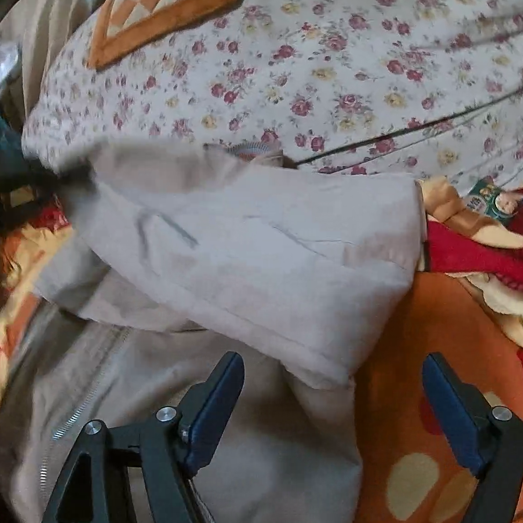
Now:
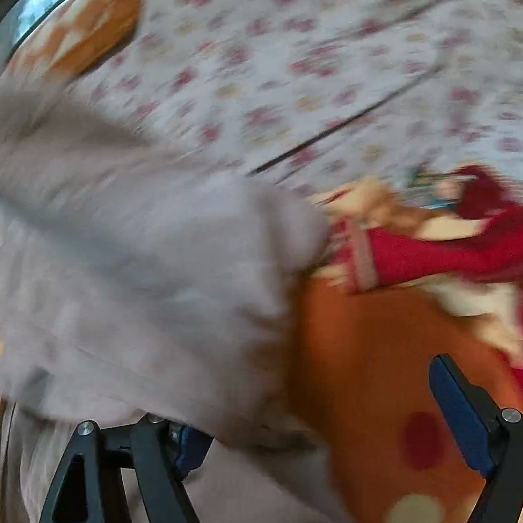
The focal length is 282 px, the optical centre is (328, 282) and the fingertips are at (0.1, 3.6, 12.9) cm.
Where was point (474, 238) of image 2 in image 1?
[518, 250]
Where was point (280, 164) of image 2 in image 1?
[361, 149]
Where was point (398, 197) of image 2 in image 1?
[461, 200]
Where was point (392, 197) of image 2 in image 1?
[456, 199]
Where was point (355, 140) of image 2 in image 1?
[432, 143]
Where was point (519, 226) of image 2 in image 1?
out of view
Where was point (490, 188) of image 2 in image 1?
out of view
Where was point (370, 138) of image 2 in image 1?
[445, 143]
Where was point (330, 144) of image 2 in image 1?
[410, 141]
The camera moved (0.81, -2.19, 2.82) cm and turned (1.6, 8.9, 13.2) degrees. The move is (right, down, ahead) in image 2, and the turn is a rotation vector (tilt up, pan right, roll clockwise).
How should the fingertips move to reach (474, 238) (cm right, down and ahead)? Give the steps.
In image 1: (518, 250)
Lens distortion: too large to triangulate
Estimated depth ~ 22.6 cm
Right of the camera ~ 13.0 cm
Down from the camera ~ -3.9 cm
From the fingertips = (right, down, depth) - fingertips = (13.0, -3.9, 22.6) - (0.1, 3.6, 12.9) = (12.9, -7.5, 9.7) cm
Is that point where the fingertips would close? no
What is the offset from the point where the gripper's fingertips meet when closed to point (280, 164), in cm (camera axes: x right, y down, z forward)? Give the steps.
In image 1: (361, 149)
Lens distortion: too large to triangulate
Estimated depth ~ 30.1 cm
Right of the camera ~ -5.6 cm
Down from the camera ~ -13.5 cm
From the fingertips = (right, down, depth) - fingertips = (-5.6, -13.5, 30.1) - (0.1, 3.6, 12.9) = (-5.7, -17.1, 17.2) cm
Is that point where the fingertips would close? no
